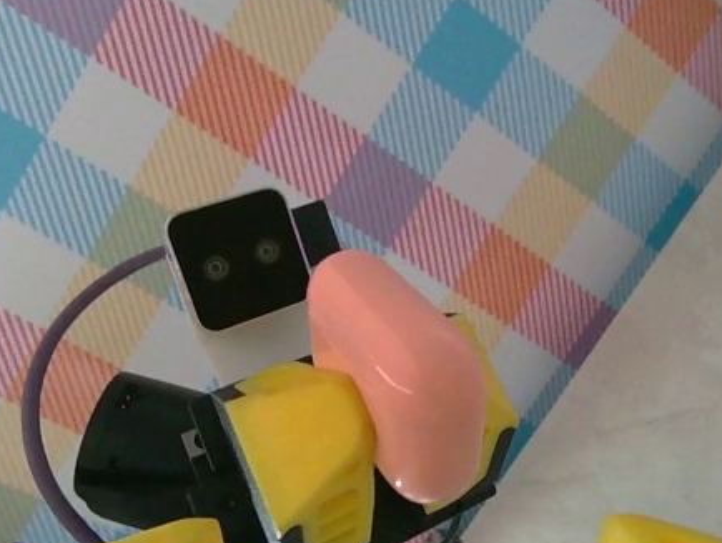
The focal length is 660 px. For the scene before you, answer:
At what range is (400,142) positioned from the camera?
2.317 feet

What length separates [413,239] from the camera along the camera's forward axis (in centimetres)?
72.7

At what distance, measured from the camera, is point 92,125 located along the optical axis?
25.89 inches

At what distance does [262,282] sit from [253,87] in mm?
491

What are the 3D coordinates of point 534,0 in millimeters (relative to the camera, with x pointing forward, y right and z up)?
(700, 186, 288)

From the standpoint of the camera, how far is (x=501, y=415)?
16.4cm

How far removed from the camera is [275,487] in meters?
0.144

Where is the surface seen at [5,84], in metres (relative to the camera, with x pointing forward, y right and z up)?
(0.640, -0.333, 0.176)

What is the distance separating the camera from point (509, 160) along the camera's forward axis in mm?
728

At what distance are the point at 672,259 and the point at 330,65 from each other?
16.40 inches

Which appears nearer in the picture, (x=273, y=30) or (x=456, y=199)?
(x=273, y=30)

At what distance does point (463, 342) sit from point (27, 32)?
0.649 metres

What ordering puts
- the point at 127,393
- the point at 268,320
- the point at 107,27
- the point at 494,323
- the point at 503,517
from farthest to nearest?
1. the point at 494,323
2. the point at 503,517
3. the point at 107,27
4. the point at 127,393
5. the point at 268,320

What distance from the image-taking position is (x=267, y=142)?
685 millimetres

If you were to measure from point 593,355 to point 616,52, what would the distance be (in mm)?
340

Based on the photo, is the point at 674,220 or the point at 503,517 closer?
the point at 503,517

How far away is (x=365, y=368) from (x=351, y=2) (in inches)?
24.11

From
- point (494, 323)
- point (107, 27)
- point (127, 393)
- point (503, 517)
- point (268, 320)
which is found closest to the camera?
point (268, 320)

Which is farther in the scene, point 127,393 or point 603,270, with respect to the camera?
point 603,270

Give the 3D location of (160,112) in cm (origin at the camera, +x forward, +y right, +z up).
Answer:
(66.5, -19.7, 15.6)

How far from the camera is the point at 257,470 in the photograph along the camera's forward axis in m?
0.146

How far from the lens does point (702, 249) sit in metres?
0.653

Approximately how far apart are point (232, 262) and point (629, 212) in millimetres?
655
